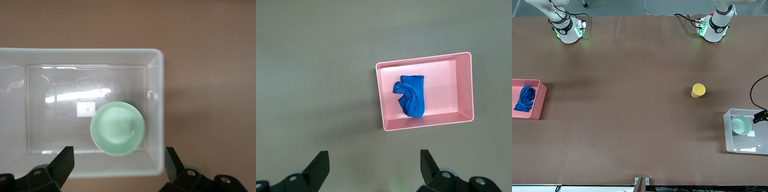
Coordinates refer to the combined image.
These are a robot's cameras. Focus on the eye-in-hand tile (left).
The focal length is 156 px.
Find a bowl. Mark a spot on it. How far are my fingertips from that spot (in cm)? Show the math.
Where the fingertips would meet: pixel (119, 156), depth: about 16.4 cm
Bowl: pixel (117, 128), depth: about 39.0 cm
Ahead = object depth - fingertip depth = 39.0 - 16.4 = 22.6 cm
Right of the fingertips: about -2.0 cm
Down from the fingertips: about 1.5 cm
Total distance = sqrt(ahead^2 + right^2 + down^2) = sqrt(22.6^2 + (-2.0)^2 + 1.5^2) = 22.7 cm
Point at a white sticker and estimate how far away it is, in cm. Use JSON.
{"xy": [85, 109], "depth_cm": 38.5}
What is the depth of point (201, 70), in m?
0.40
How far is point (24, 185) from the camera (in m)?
0.10
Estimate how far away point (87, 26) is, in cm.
38.1
